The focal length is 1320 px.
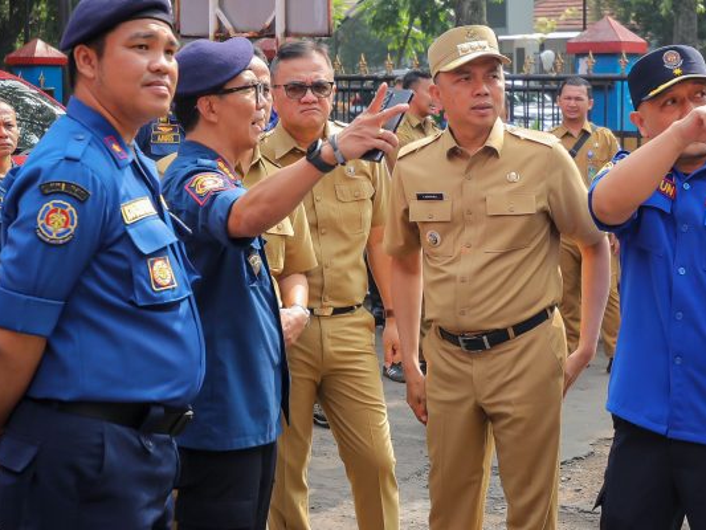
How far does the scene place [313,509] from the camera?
6107mm

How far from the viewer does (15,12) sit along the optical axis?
21.8 metres

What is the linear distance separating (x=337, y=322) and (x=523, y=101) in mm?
9032

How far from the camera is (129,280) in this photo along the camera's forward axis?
3073 mm

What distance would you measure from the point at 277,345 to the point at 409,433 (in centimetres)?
370

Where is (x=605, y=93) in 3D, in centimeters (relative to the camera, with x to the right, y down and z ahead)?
(247, -168, 1280)

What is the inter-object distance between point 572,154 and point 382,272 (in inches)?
178

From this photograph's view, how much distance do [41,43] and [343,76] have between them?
4.09 m

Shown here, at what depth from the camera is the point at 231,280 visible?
3769 mm

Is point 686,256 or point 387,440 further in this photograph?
point 387,440

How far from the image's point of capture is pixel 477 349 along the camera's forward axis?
15.2ft

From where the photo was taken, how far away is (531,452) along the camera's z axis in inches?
180

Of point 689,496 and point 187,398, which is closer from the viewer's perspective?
point 187,398

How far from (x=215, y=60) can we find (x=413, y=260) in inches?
55.7

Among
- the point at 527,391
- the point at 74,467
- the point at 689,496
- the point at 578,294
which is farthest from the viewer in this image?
the point at 578,294

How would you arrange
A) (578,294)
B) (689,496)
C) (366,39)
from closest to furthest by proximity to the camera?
(689,496)
(578,294)
(366,39)

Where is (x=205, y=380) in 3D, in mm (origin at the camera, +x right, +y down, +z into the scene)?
(-417, 329, 3757)

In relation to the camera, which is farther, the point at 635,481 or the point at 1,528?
the point at 635,481

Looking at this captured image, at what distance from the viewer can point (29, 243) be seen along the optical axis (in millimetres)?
2985

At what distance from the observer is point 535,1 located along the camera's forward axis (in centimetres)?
6372

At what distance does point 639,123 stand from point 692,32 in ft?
96.4

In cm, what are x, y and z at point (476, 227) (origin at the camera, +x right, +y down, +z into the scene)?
(44, -13, 468)

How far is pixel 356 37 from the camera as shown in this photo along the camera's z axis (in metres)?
63.5
